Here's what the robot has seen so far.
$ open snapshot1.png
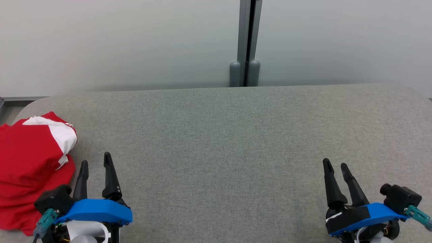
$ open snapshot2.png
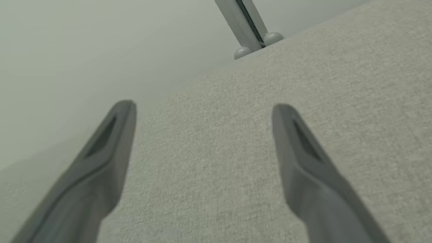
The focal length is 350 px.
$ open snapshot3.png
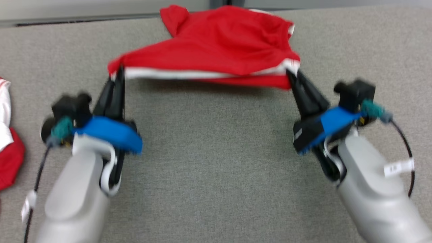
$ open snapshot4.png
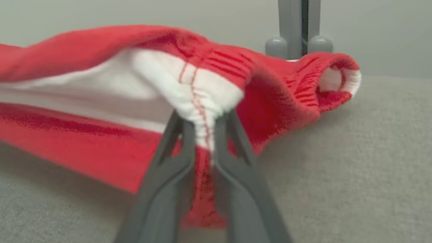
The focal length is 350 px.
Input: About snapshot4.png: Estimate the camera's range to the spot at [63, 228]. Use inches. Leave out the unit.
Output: 7.6
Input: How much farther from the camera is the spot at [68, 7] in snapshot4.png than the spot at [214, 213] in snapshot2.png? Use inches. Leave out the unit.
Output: 16.8
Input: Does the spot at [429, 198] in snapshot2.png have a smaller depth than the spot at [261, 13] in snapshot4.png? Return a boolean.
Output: True
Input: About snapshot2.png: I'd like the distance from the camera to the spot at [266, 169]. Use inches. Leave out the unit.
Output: 9.8
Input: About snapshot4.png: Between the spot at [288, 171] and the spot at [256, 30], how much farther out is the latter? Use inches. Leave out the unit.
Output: 14.3
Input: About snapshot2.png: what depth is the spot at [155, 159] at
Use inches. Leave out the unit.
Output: 13.0
